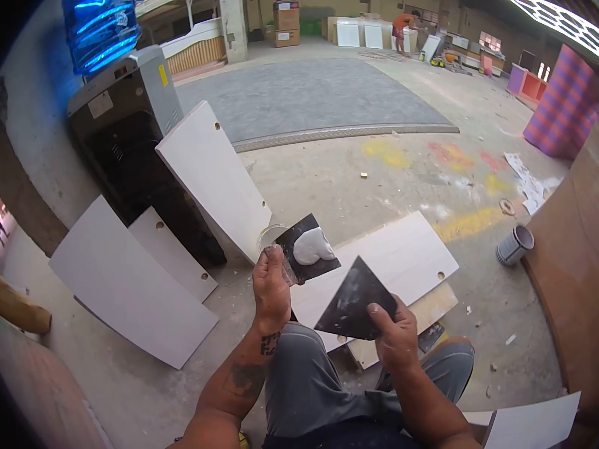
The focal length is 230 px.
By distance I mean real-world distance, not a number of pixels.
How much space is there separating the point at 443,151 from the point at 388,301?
1.663 m

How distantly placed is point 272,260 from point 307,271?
0.060m

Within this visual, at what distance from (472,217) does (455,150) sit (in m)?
0.749

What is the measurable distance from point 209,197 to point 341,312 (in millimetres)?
600

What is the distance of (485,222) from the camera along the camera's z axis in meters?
1.048

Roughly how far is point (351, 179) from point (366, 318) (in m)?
1.096

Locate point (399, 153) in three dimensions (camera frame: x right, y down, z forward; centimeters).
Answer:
(71.0, -51.1, 147.5)

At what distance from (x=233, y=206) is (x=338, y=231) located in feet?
1.467

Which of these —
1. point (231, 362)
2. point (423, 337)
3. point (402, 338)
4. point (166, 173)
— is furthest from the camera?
point (423, 337)

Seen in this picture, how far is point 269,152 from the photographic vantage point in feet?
5.101

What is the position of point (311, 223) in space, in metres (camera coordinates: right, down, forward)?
(0.019, -0.002, 0.371)

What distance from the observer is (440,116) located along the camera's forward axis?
71.61 inches

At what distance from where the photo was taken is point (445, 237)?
1.032m

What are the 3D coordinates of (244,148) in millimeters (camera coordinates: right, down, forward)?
(-415, -559, 1598)

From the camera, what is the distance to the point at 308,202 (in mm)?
1248

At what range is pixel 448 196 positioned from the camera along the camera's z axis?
1208 mm

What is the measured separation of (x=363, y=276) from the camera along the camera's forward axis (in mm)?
334

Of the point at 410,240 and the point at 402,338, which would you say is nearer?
the point at 402,338

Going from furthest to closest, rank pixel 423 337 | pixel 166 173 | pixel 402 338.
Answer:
pixel 423 337 → pixel 166 173 → pixel 402 338

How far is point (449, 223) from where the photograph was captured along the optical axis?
108.3 cm

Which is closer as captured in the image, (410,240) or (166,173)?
(166,173)

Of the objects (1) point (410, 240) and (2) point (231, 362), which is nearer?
(2) point (231, 362)

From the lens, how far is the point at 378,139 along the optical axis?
1.562 metres
